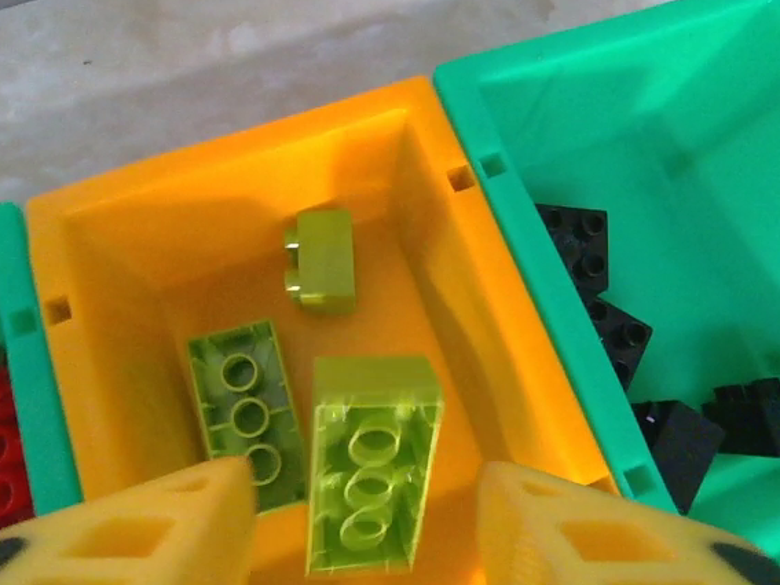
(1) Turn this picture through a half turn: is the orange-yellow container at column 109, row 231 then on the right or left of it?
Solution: Right
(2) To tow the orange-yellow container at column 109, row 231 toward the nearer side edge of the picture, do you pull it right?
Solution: No
